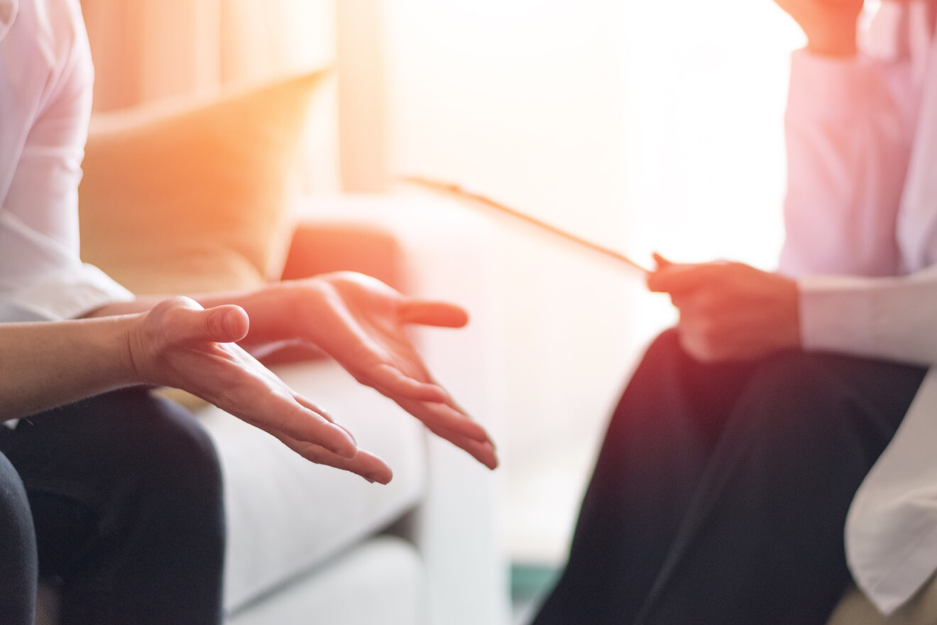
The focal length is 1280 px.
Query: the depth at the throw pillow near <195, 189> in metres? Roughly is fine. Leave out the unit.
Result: 1.2
